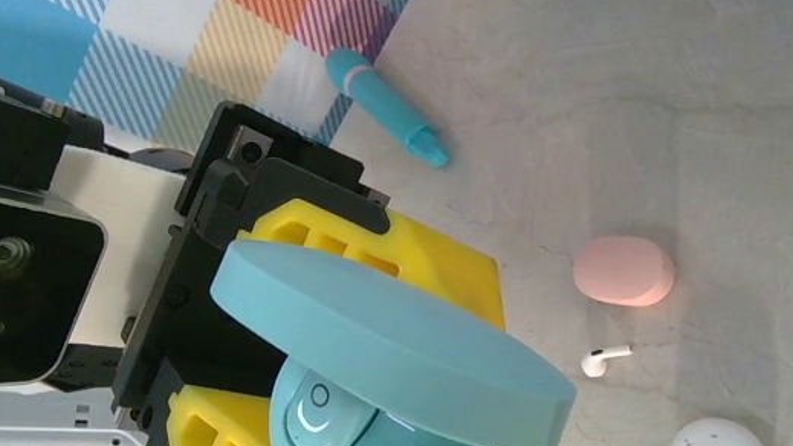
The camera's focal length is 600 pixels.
[request] A curtain drawn across the picture starting from the right side would cover which first, the lid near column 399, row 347 or the white earbud near column 595, row 362?
[reply] the white earbud
[request] If the picture were mirrored vertically, on which side of the lid would the white earbud near column 595, row 362 show up, right or left?
[reply] right
[request] Which direction should the white earbud near column 595, row 362 be pushed, away from the camera or toward the camera, so it ends up the same distance from the lens as the lid?
[reply] toward the camera
